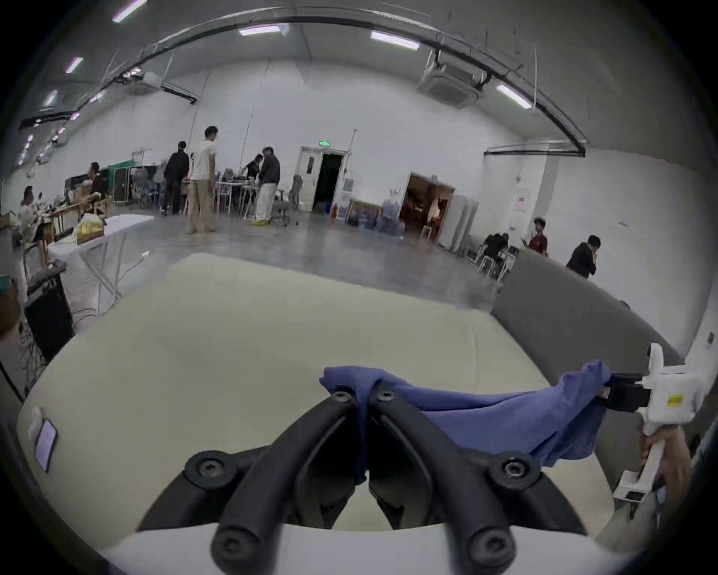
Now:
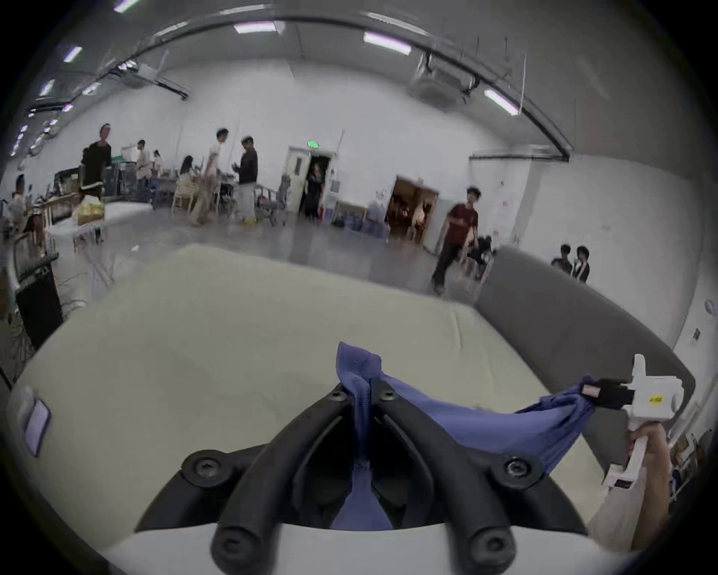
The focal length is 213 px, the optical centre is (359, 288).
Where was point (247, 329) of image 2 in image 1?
[241, 343]
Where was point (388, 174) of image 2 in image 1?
[402, 172]
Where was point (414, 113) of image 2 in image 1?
[426, 108]
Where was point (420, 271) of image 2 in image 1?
[435, 270]
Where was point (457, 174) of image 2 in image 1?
[472, 170]
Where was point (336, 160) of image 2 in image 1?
[349, 158]
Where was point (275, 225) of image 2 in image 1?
[288, 226]
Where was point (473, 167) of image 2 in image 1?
[488, 163]
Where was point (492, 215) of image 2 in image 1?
[509, 212]
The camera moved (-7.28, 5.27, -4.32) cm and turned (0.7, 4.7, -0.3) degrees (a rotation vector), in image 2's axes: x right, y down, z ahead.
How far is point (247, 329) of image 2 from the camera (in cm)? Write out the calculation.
In image 1: (241, 343)
Lens distortion: too large to triangulate
Depth by eye ≈ 62.5 cm
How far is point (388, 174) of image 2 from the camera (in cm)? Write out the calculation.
In image 1: (402, 172)
Lens distortion: too large to triangulate
Depth by eye ≈ 610.1 cm
